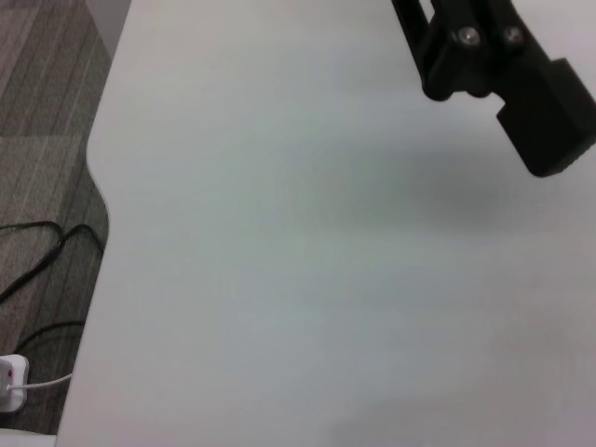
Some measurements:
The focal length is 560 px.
Prompt: Identify whichever of the point at (532, 426) and the point at (377, 175) lies farther from the camera.
Response: the point at (377, 175)

Prompt: what is distance of the point at (183, 275) to the camera
Use centimeters.
Response: 25.6 centimeters

Prompt: What's the z-distance of the point at (59, 370) from the camera, in centimeters?
Response: 88.8 centimeters

Prompt: Distance of the point at (556, 236) from the lens, in centimeters?
Response: 25.5 centimeters

Prompt: From the camera's viewpoint, is the point at (8, 213) closer in than the point at (80, 76)?
Response: yep

